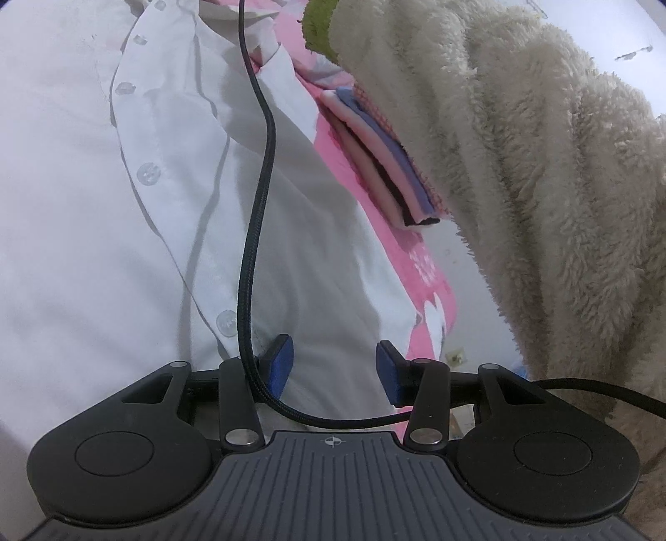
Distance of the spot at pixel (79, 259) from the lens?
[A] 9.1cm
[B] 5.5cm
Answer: [A] 9.1cm
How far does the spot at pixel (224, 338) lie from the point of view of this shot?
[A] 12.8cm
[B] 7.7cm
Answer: [A] 12.8cm
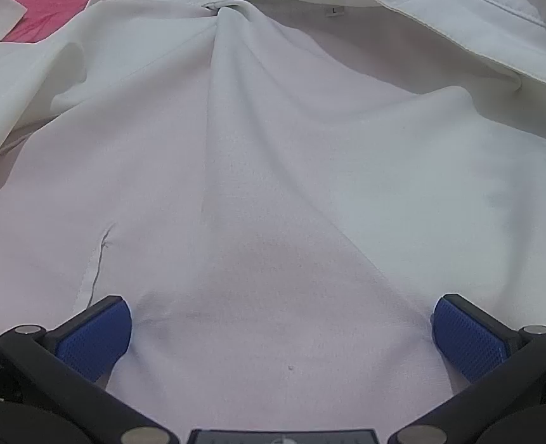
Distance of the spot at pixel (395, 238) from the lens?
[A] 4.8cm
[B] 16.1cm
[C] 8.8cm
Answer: [B] 16.1cm
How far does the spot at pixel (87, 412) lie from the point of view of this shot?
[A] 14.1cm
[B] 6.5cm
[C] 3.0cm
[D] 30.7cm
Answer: [B] 6.5cm
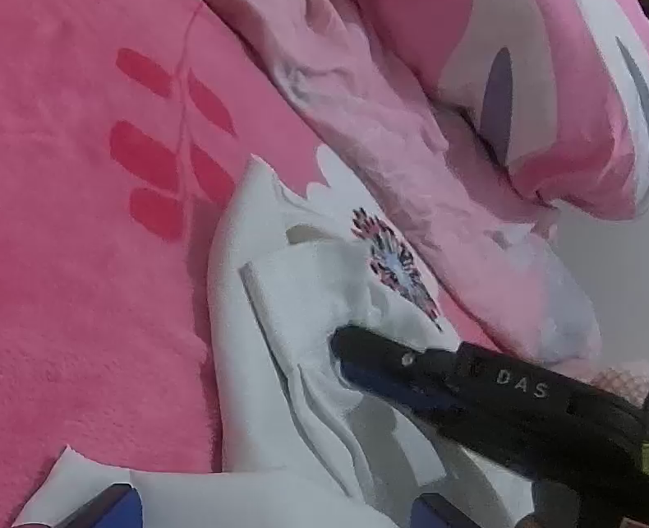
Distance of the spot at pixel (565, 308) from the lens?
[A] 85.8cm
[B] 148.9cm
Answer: [A] 85.8cm
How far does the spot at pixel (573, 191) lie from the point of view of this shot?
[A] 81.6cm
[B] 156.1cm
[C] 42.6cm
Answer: [A] 81.6cm
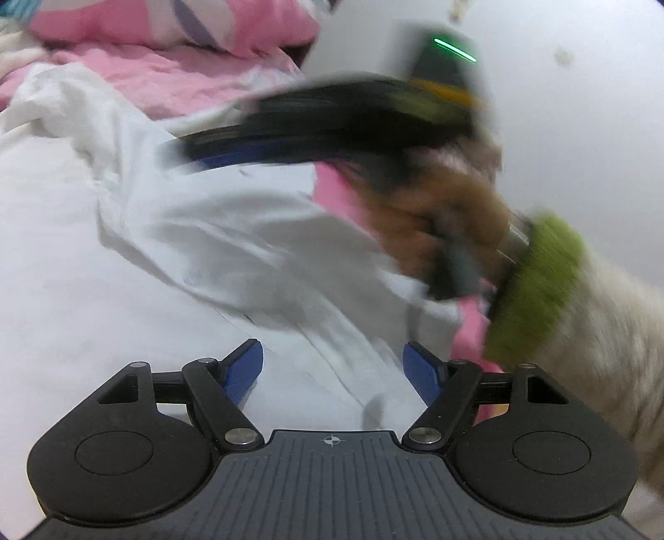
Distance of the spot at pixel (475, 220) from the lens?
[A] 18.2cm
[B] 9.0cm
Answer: [A] 18.2cm
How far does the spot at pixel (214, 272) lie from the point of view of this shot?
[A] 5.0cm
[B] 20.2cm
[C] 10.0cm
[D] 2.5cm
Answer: [B] 20.2cm
